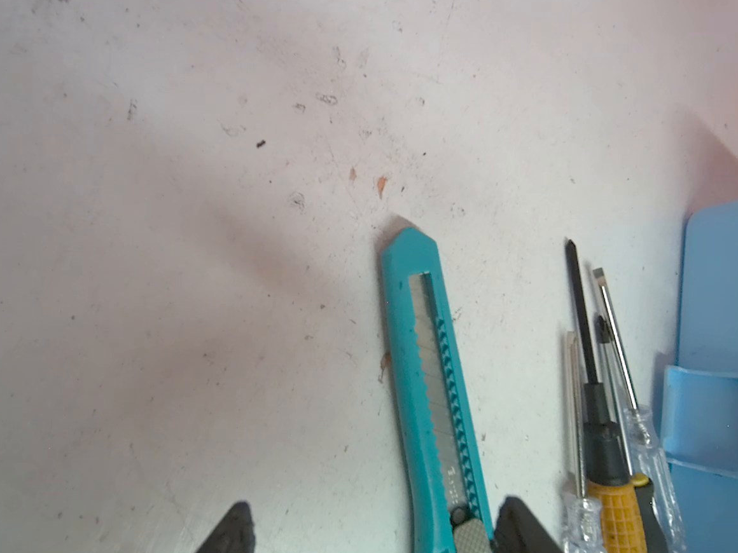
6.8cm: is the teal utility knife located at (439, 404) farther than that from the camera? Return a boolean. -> True
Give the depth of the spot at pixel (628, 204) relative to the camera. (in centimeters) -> Around 24.5cm.
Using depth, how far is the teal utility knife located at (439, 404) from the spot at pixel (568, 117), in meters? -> Around 0.160m, point to point.
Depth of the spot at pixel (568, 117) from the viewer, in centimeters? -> Looks like 22.6cm.
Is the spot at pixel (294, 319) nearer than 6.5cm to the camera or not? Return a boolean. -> False
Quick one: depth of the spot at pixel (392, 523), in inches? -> Around 6.1in.
